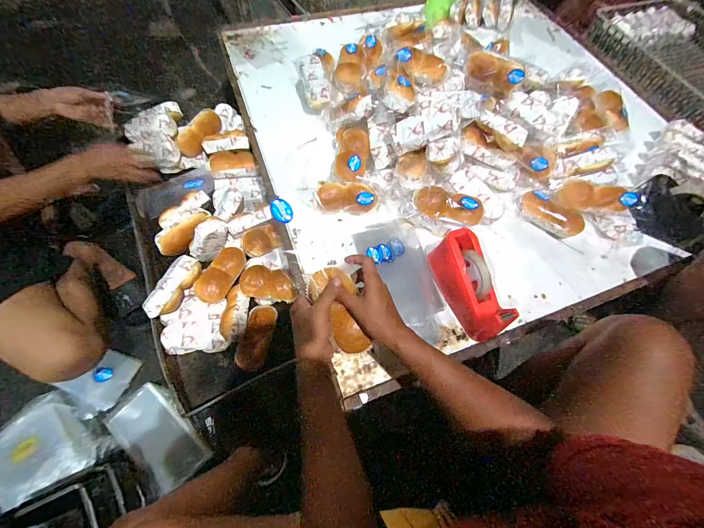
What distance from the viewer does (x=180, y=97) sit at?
4.558 ft

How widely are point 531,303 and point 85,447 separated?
1055mm

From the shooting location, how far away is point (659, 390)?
1.364 ft

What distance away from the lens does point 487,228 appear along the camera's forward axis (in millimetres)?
689

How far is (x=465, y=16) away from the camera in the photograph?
1112 mm

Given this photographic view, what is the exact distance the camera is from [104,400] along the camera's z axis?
77.7 cm

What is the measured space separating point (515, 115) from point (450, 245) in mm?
471

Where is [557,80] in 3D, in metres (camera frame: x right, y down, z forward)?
(0.591, -0.527, 0.868)

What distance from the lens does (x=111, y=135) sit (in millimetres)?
743

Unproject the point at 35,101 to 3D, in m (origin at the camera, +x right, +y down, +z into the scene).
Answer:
(-0.711, -0.365, 0.680)

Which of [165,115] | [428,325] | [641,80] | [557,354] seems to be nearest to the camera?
[557,354]

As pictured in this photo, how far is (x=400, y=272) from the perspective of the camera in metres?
0.65

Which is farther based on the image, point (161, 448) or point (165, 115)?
point (165, 115)

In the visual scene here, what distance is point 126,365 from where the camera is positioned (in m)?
0.81

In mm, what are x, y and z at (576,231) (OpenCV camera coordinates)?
(536, -78, 720)

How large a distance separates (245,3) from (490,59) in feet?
3.58

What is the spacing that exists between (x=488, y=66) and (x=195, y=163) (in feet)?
2.80

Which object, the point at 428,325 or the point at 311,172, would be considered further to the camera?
the point at 311,172

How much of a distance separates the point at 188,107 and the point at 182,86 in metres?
0.09

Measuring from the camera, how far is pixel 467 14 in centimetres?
109.9

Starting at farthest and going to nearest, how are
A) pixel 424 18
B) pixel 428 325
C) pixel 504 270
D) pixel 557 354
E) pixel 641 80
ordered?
pixel 641 80 > pixel 424 18 > pixel 504 270 > pixel 428 325 > pixel 557 354

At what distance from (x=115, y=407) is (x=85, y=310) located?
278mm

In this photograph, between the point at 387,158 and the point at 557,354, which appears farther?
the point at 387,158
